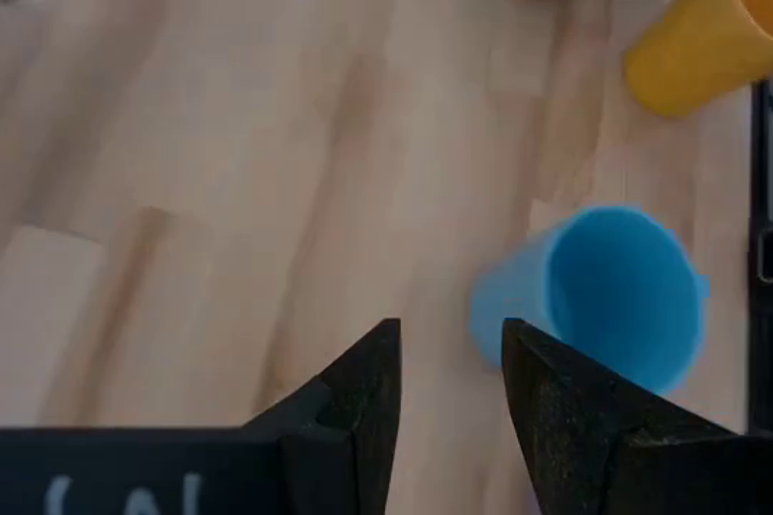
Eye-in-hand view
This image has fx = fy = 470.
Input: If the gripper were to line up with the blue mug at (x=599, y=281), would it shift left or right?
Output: right
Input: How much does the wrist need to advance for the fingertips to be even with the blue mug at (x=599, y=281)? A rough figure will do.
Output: 0.15 metres
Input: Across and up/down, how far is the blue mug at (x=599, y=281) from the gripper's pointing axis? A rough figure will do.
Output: 0.10 metres to the right and 0.05 metres down
